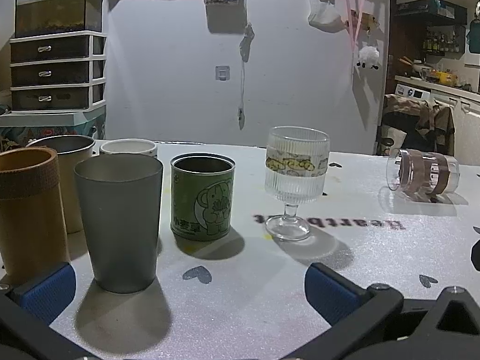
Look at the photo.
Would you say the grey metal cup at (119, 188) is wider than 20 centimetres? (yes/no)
No

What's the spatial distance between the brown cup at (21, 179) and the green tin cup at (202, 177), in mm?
183 millimetres

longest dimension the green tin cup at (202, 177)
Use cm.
10.5 centimetres

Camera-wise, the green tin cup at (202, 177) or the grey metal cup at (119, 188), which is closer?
The grey metal cup

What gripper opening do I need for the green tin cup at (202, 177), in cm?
6.6 centimetres

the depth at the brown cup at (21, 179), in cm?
25.1 centimetres

